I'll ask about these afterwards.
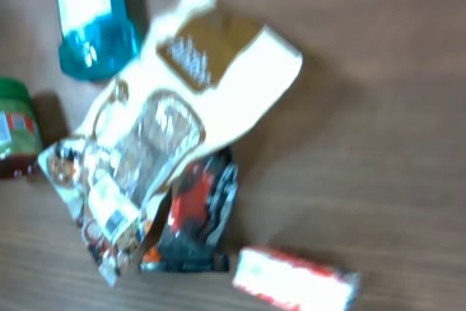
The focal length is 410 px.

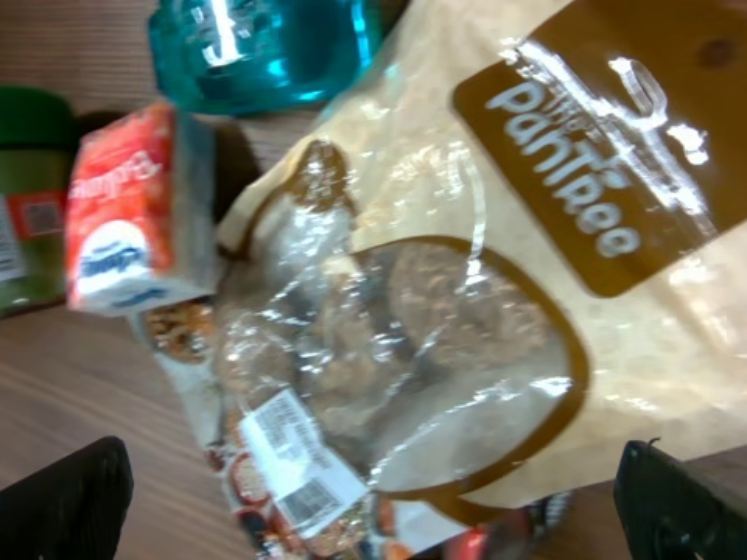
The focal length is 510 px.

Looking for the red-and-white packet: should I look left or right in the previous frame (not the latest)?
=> Right
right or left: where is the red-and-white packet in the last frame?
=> Left
